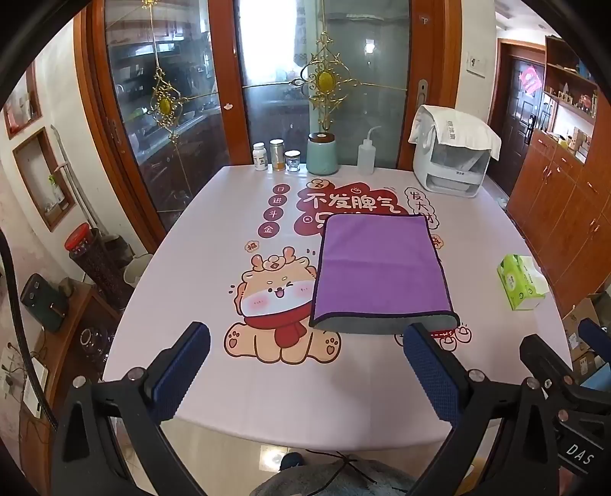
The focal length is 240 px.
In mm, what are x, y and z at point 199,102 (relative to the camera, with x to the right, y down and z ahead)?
(-427, -641, 742)

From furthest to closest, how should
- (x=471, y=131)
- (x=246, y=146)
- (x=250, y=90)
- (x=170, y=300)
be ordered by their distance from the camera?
(x=246, y=146) > (x=250, y=90) > (x=471, y=131) > (x=170, y=300)

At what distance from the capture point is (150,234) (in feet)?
4.159

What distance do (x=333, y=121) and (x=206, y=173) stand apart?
62.7 centimetres

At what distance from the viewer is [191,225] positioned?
635mm

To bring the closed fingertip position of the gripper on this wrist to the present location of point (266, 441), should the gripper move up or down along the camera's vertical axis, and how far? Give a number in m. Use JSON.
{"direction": "down", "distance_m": 0.247}

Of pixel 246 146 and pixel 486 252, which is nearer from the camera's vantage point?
pixel 486 252

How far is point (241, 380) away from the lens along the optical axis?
34.7 cm

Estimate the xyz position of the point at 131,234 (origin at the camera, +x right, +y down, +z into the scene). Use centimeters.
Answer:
(-112.8, -15.8, 123.6)

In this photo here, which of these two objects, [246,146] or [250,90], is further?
[246,146]

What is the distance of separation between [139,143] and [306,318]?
118.4cm

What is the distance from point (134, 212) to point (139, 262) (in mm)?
404

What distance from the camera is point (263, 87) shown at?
26.90 inches

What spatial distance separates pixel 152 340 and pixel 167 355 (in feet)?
1.391

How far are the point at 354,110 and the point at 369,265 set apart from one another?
604 millimetres

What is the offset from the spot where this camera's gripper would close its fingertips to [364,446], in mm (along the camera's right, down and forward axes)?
(93, 252, 135)

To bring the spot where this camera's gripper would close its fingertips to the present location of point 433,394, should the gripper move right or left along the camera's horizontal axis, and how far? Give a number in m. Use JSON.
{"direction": "right", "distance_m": 0.053}

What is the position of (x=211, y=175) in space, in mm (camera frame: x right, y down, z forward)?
(-435, -395, 1006)

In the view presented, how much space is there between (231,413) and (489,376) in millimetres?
477

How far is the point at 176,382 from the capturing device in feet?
0.241

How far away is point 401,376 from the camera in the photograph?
0.339 m

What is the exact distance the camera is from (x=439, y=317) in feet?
1.252

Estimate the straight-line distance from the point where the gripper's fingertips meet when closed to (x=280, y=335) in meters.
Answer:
0.297

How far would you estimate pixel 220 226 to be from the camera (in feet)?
2.055

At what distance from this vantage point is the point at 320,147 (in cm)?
71.4

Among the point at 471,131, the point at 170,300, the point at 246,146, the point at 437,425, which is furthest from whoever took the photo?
the point at 246,146
